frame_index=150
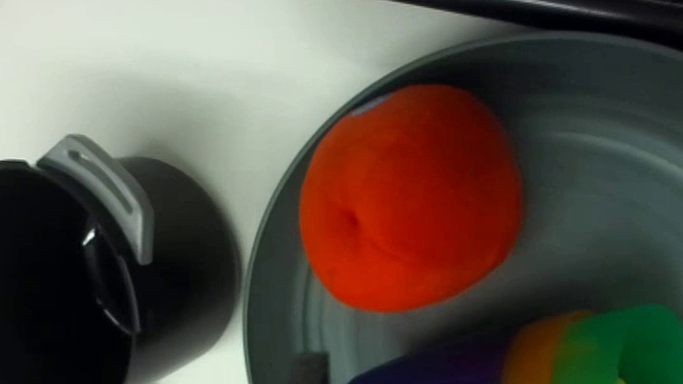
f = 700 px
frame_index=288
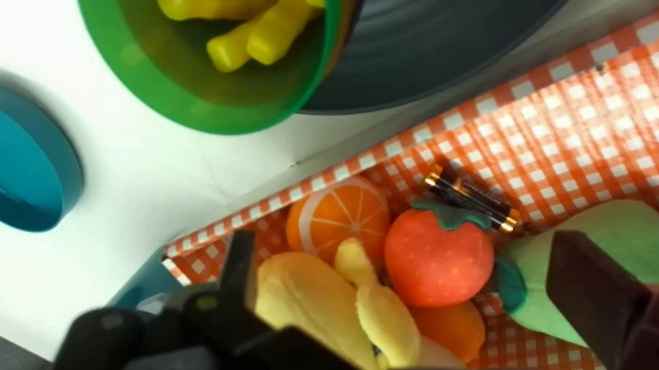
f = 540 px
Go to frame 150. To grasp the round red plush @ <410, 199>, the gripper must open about 8 cm.
